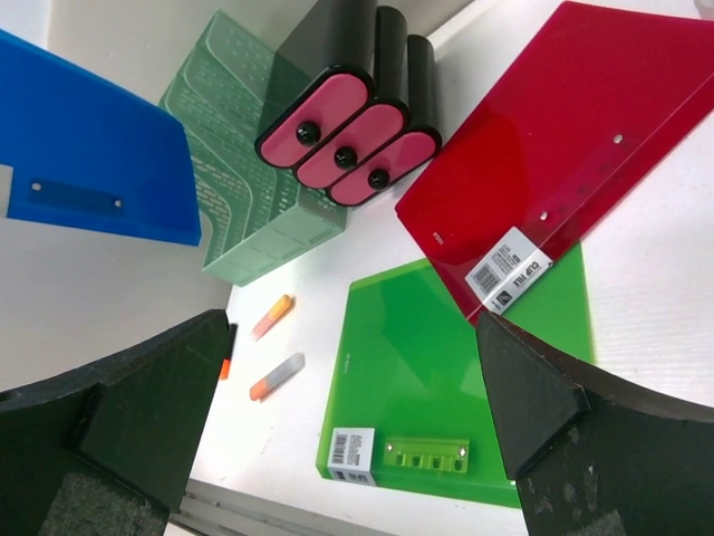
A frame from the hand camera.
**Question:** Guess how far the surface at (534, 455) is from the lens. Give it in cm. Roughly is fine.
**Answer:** I'd estimate 10 centimeters.

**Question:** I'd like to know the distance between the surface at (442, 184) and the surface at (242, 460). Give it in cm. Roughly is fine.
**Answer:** Somewhere around 49 centimeters.

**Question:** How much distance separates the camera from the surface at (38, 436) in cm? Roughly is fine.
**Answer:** It's roughly 7 centimeters from the lens.

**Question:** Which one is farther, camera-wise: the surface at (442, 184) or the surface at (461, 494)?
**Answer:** The surface at (442, 184) is further away.

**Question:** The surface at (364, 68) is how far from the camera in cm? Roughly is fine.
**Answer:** It's about 48 centimeters away.

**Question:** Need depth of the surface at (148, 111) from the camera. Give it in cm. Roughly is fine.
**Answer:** Depth: 57 centimeters.

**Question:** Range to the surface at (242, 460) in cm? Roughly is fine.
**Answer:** 65 centimeters or so.

